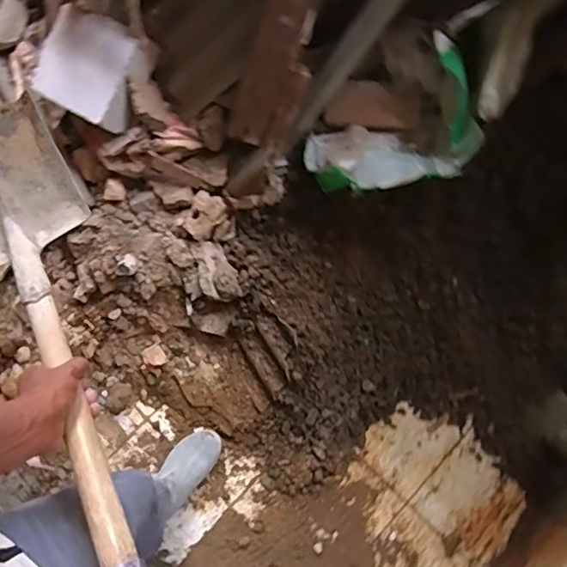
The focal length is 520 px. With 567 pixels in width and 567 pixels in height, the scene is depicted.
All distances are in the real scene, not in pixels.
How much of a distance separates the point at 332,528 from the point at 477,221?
2.566 feet

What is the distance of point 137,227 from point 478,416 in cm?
91.4

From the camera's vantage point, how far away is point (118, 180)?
45.01 inches

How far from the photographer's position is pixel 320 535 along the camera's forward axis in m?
1.23

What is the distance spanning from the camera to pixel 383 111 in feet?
3.21

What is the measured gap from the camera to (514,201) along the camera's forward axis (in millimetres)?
1088

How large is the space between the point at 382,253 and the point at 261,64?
46.8 centimetres

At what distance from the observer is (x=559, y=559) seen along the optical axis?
103.9 centimetres

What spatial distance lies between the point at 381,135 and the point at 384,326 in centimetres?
43.6

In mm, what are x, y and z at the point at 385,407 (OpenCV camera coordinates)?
(246, 300, 1261)

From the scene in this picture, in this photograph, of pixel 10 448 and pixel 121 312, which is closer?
pixel 10 448

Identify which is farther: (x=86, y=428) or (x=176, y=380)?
(x=176, y=380)

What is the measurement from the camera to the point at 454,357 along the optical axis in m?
1.24

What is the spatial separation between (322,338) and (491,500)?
576 millimetres

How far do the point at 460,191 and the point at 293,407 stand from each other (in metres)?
0.61

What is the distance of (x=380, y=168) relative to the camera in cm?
94.8

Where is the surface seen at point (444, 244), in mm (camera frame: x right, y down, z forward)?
(358, -87, 1161)

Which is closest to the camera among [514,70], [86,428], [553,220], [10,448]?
[10,448]

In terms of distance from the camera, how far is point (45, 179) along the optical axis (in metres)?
0.84

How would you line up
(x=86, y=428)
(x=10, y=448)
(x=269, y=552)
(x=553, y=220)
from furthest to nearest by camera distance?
1. (x=269, y=552)
2. (x=553, y=220)
3. (x=86, y=428)
4. (x=10, y=448)

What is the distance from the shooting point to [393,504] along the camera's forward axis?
1247 millimetres

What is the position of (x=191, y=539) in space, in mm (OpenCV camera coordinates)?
(-218, 603, 1234)

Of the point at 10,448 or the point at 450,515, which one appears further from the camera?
the point at 450,515
